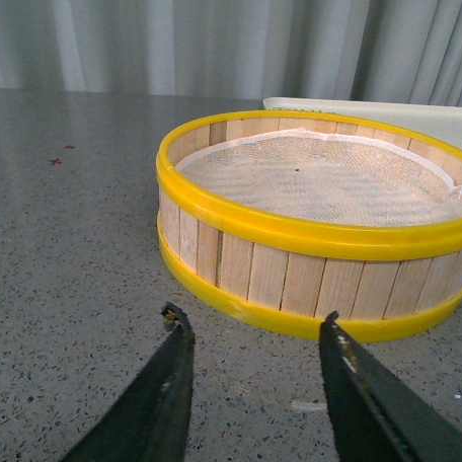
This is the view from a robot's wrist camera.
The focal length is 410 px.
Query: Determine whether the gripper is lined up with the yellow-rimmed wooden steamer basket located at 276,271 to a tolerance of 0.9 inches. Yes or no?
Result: no
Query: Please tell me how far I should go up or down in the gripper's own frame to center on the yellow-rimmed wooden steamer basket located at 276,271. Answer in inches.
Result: down by 1.5 inches
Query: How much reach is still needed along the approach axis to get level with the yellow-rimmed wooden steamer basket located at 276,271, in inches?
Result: about 3.4 inches
